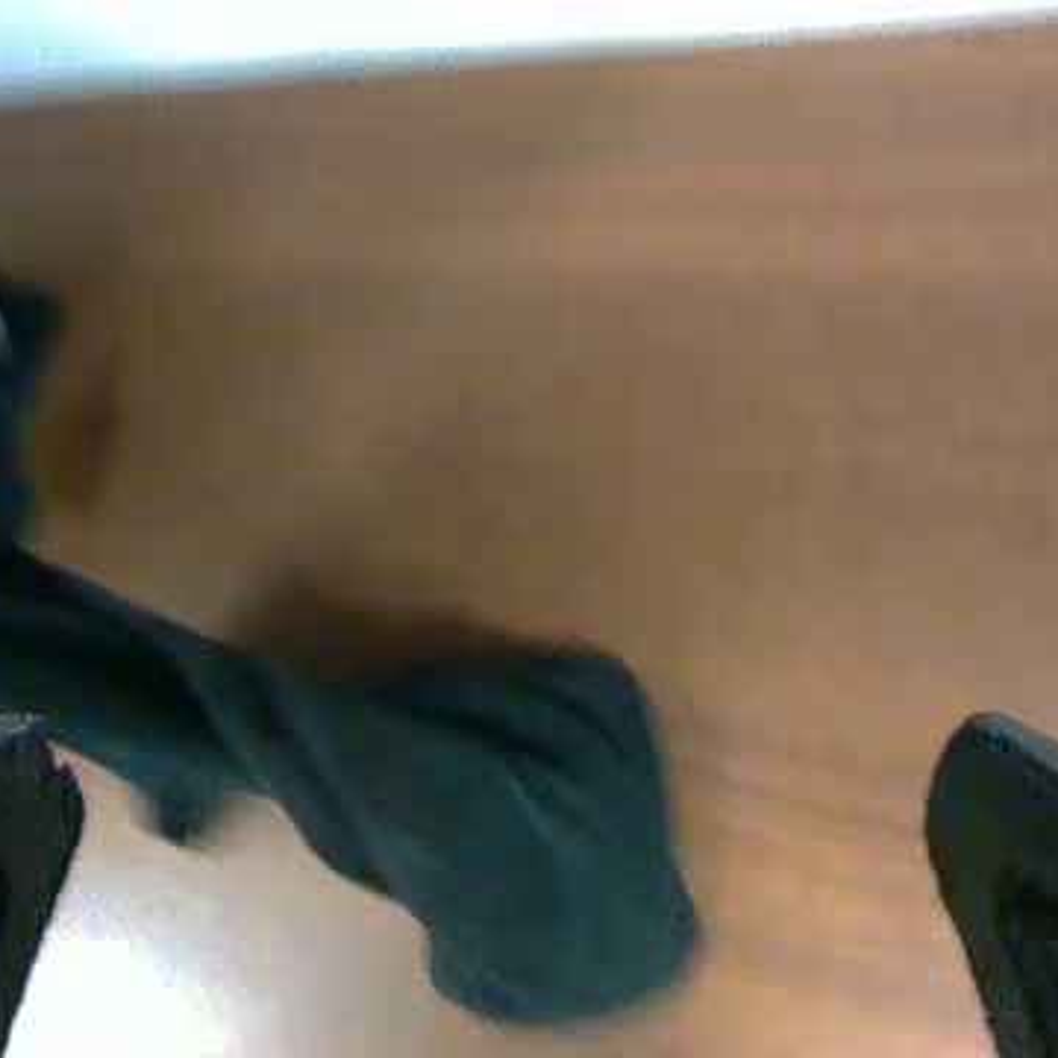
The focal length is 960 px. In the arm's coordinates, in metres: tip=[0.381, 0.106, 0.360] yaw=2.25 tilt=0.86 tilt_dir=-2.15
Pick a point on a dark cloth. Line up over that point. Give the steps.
Dark cloth: pixel (527, 856)
Going straight down, the gripper lands at: (776, 901)
Gap right in the picture ~ -0.098 m
Gap up in the picture ~ 0.017 m
Picture right, in the arm's axes = (cos(yaw), sin(yaw)) = (cos(2.25), sin(2.25)) = (-0.628, 0.778)
Picture up, in the arm's axes = (-sin(yaw), cos(yaw)) = (-0.778, -0.628)
Move = gap right * picture right + gap up * picture up = -0.098 * (-0.628, 0.778) + 0.017 * (-0.778, -0.628) = (0.048, -0.087) m
New position = tip + move = (0.381, 0.106) + (0.048, -0.087) = (0.429, 0.019) m
Distance to move = sqrt(0.048**2 + (-0.087)**2) = 0.099 m
Lined up before the move (within 0.02 m)? 0.099 >= 0.02, so no
